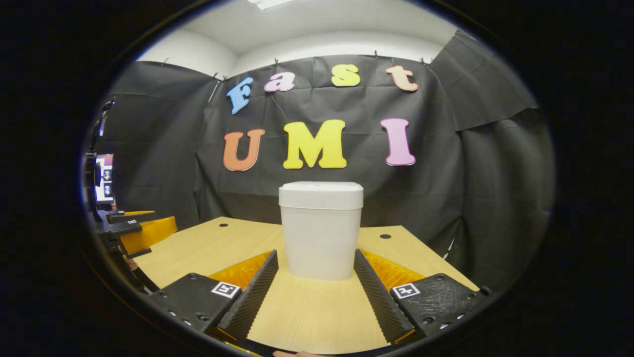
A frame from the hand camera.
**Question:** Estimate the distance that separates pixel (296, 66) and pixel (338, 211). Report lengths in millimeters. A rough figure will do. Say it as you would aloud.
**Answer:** one thousand two hundred forty-three millimetres

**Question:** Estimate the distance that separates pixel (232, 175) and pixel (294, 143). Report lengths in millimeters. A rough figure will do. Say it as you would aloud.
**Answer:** four hundred seventy-six millimetres

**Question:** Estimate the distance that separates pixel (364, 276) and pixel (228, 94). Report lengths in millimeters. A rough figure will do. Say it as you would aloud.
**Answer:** one thousand four hundred fifty-four millimetres

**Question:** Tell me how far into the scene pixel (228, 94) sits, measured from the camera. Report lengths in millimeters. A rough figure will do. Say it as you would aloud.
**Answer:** nine hundred thirty millimetres

